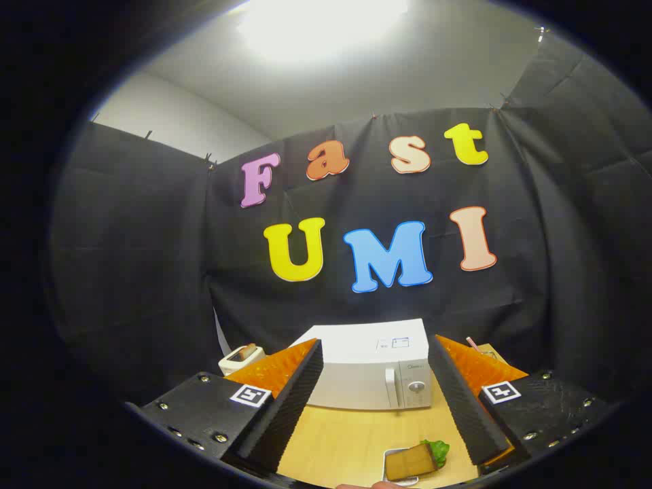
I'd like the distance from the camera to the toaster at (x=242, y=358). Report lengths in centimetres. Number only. 68.2
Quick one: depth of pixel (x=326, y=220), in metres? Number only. 0.977
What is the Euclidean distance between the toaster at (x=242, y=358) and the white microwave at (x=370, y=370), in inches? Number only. 20.0
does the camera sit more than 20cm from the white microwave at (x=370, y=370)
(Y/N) Y
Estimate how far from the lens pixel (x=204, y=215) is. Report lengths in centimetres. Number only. 120.2
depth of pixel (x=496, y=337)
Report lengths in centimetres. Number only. 65.2
